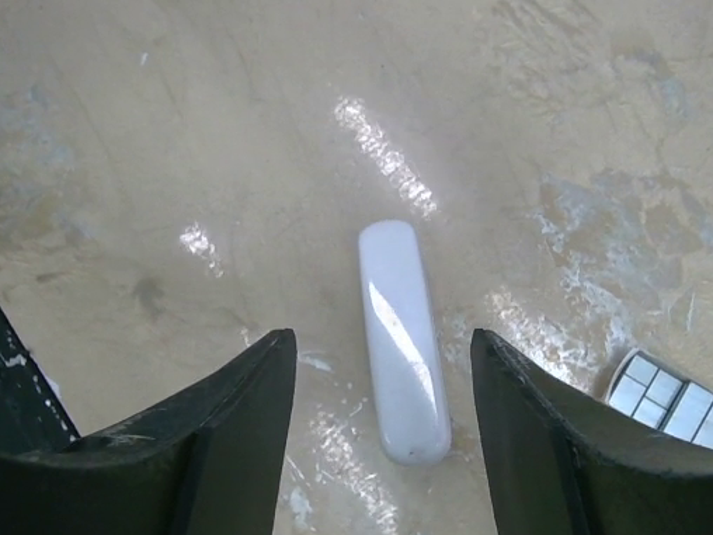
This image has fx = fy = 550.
Input: does the camera sit more than 16 centimeters from the spot at pixel [441, 118]
Output: yes
Input: When you look at this picture and think about how far things are from the camera, which would you say is nearer, the spot at pixel [430, 358] or the spot at pixel [539, 240]?
Output: the spot at pixel [430, 358]
Input: i need the depth for the spot at pixel [63, 141]
(in centimetres)
Output: 32 centimeters
Input: how far is the spot at pixel [539, 240] from the spot at pixel [334, 527] in real life
(in centimetres)
Output: 17 centimeters
Input: From this vantage point, how far off is the spot at pixel [138, 458]? (in centimetres)
Output: 6 centimeters
Input: please estimate depth for the spot at pixel [138, 260]
(in centimetres)
Output: 30 centimeters
Input: I'd like the distance from the camera to the spot at pixel [334, 527]. (in centimetres)
Output: 26 centimeters
Input: Work out how far the spot at pixel [441, 118] is from the spot at pixel [430, 358]. (in centimetres)
Output: 13 centimeters
